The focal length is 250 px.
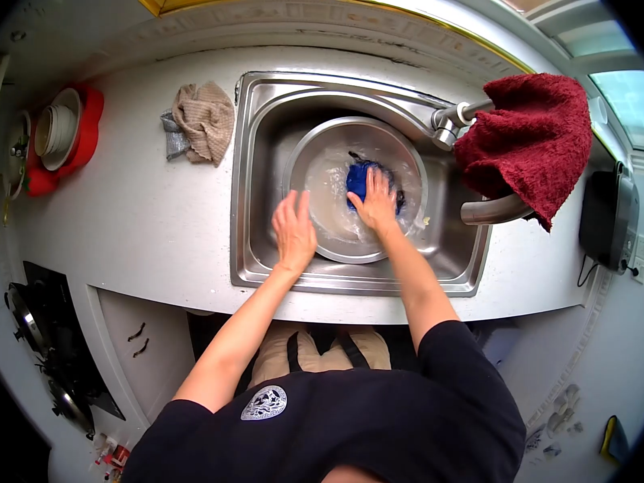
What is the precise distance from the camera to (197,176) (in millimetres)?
427

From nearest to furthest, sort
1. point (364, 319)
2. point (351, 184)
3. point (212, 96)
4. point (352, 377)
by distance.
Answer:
1. point (352, 377)
2. point (212, 96)
3. point (364, 319)
4. point (351, 184)

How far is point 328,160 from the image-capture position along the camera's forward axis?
1.979ft

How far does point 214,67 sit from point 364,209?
0.465 meters

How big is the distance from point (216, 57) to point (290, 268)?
0.461 metres

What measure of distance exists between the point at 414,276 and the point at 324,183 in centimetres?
34.0

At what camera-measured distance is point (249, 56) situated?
1.229ft

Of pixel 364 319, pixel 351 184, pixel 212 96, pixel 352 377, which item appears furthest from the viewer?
pixel 351 184

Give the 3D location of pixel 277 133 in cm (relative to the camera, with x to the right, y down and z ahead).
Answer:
(-10.4, -26.3, 55.3)

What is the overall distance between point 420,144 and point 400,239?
0.259 meters

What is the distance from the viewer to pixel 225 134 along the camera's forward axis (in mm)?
404

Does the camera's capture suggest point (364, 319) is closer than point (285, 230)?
No

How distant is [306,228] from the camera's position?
46.8 centimetres

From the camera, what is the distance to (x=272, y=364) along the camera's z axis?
51.8cm

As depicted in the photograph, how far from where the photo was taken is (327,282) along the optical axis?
1.658 feet

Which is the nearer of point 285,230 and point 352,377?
point 352,377

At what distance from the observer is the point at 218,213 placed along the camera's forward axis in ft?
1.464

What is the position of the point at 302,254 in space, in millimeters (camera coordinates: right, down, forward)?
(-37, 23, 460)

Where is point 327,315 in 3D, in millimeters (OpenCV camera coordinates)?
(13, 157, 512)

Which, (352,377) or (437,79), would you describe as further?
(437,79)

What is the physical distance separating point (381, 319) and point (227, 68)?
0.626 metres

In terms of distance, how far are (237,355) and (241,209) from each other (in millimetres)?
266

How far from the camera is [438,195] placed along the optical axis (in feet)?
2.087
